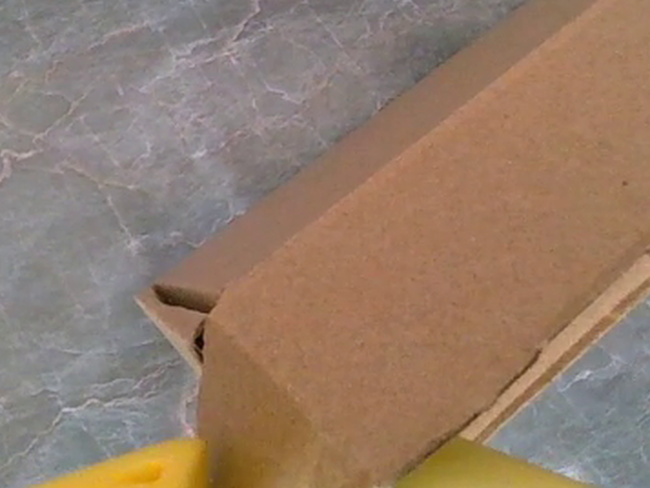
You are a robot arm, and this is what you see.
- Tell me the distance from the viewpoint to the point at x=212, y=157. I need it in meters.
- I'd estimate 0.256 m.
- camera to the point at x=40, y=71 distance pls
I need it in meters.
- That's 0.244 m.
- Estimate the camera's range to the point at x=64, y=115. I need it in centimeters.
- Estimated at 24.6 cm.
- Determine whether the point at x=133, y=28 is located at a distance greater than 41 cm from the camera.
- nope
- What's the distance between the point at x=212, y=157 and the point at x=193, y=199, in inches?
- Just about 0.7 in.
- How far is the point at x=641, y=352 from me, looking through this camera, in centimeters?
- Its depth is about 29.0 cm.
